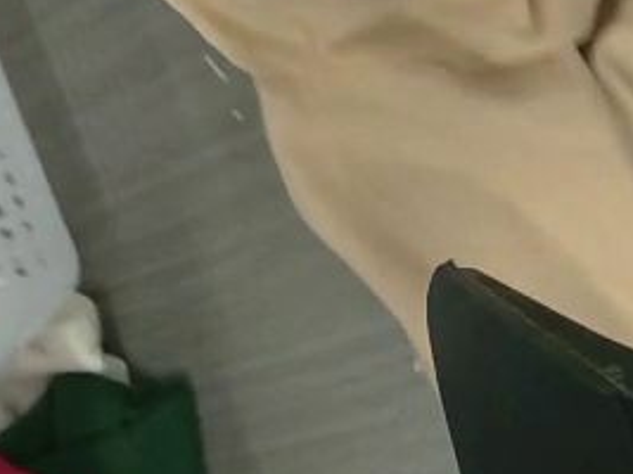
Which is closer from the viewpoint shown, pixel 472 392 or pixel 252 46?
pixel 472 392

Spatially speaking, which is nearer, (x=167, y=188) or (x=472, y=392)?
(x=472, y=392)

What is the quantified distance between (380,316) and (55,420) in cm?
13.1

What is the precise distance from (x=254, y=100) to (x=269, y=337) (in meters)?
0.084

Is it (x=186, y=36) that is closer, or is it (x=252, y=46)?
(x=252, y=46)

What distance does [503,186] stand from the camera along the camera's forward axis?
0.797ft

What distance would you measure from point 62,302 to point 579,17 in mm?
206

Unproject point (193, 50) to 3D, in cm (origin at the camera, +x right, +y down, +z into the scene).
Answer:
(-4.3, -6.5, 31.8)

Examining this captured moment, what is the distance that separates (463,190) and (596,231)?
0.108 feet

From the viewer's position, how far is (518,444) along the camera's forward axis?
118 millimetres

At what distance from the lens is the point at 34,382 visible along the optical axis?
1.158ft

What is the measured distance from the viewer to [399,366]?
0.316 metres

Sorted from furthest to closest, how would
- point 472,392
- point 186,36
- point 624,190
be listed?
point 186,36
point 624,190
point 472,392

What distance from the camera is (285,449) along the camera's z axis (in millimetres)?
344

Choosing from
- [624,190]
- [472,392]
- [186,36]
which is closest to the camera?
[472,392]

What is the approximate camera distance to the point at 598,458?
0.098 m

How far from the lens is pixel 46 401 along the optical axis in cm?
35.5

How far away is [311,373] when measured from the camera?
331 millimetres

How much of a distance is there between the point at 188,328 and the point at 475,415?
22.5 cm

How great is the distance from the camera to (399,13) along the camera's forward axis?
22.5 cm

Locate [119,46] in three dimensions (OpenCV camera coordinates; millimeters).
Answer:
(-72, -69, 330)

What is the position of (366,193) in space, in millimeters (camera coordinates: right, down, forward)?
(13, -12, 253)

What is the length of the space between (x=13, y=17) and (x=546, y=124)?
0.215 metres
